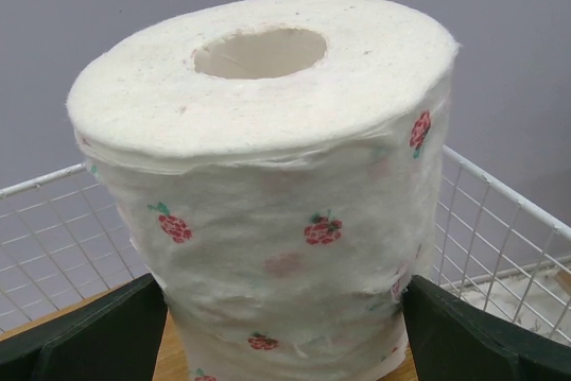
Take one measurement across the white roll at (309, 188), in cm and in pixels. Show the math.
True size: about 13.9 cm
Edge pixels: (228, 5), (390, 369)
Size in the image = sqrt((390 - 228)^2 + (369 - 5)^2) = 398 px
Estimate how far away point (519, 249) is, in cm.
67.4
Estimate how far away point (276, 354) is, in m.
0.129
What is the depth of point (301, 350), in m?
0.129
